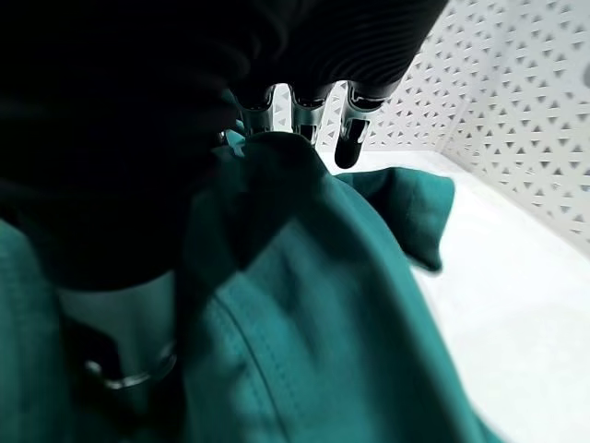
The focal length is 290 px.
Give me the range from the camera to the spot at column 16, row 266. 11.2 centimeters
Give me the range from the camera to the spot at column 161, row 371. 8.4 centimeters
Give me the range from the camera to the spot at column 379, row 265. 8.6 centimeters
